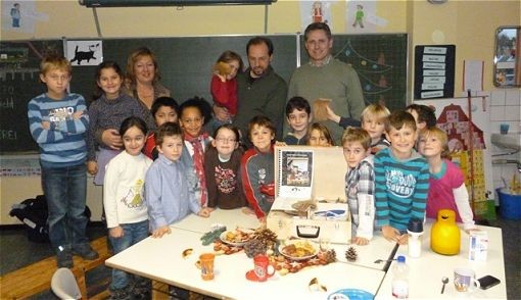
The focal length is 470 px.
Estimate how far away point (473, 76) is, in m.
4.648
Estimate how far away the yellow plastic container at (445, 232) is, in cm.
206.8
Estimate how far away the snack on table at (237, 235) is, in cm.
226.0
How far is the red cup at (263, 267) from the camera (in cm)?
185.5
